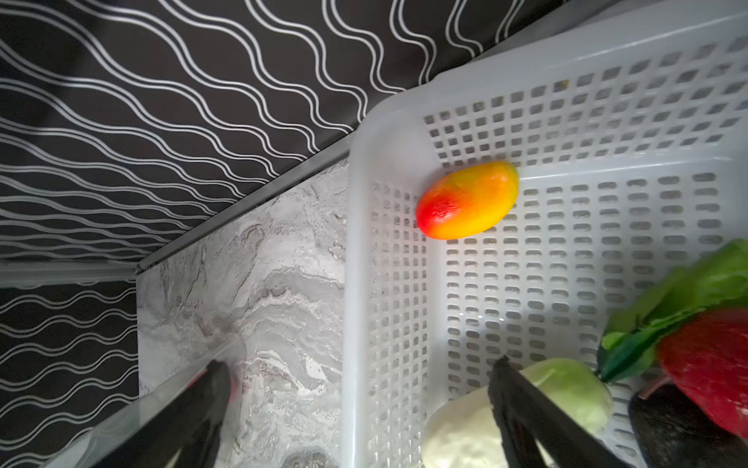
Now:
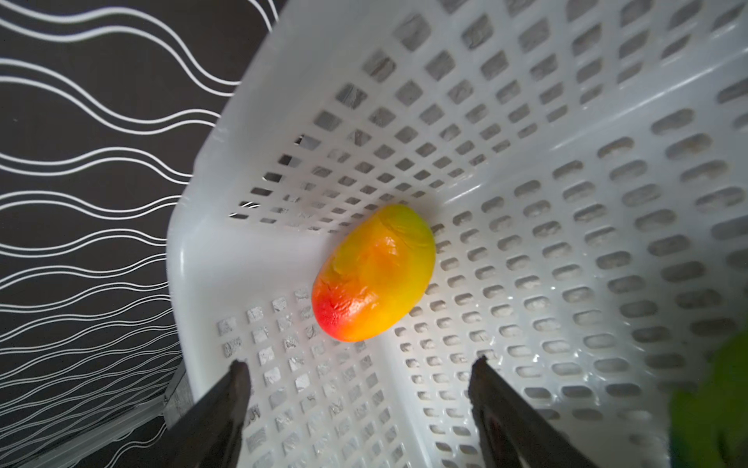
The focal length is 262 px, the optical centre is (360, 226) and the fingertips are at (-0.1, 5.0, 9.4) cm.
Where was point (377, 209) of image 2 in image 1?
[490, 161]
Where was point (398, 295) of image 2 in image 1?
[489, 214]
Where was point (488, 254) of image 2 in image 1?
[539, 218]
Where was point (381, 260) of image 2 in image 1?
[491, 188]
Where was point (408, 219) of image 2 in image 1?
[514, 173]
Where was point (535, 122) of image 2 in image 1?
[608, 149]
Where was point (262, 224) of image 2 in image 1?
[428, 134]
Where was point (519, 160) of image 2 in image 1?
[584, 170]
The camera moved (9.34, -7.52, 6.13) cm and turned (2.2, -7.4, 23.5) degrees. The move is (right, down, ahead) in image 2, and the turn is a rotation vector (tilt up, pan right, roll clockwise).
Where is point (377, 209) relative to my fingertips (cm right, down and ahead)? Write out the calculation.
Same point in image 1: (490, 161)
Lens distortion: small
Without the rotation = (490, 161) rotated by (-2.2, 7.4, -23.5) degrees = (494, 111)
Shift in x = 494 − 377 = 117 px
Pixels from centre = 494 − 360 = 134 px
Depth = (focal length × move right − pixels from centre × move ahead) ÷ shift = (262 × 9.34 − 134 × 6.13) ÷ 117 = (2447.08 − 821.42) ÷ 117 = 1625.66 ÷ 117 = 13.9 cm
Right of the camera = (x − centre x) × depth ÷ focal length = (377 − 360) × 13.9 ÷ 262 = 0.9 cm
Down from the camera = (y − centre y) × depth ÷ focal length = (209 − 226) × 13.9 ÷ 262 = -0.9 cm
Offset = (right, down, depth) − fingertips = (0.9, -0.9, 13.9) − (-0.1, 5.0, 9.4) = (1.0, -5.9, 4.5) cm
Is that point where the fingertips would close? no
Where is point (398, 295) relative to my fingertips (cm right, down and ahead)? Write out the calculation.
Same point in image 1: (489, 214)
Lens distortion: small
Without the rotation = (489, 214) rotated by (-2.2, 7.4, -23.5) degrees = (517, 162)
Shift in y = 162 − 295 = -133 px
Pixels from centre = 162 − 226 = -64 px
Depth = (focal length × move down − pixels from centre × move ahead) ÷ shift = (262 × (-7.52) − (-64) × 6.13) ÷ (-133) = (-1970.24 − (-392.32)) ÷ (-133) = -1577.92 ÷ (-133) = 11.9 cm
Right of the camera ≈ 1.7 cm
Down from the camera ≈ 2.9 cm
Offset = (right, down, depth) − fingertips = (1.7, 2.9, 11.9) − (-0.1, 5.0, 9.4) = (1.8, -2.1, 2.5) cm
Is that point where the fingertips would close? no
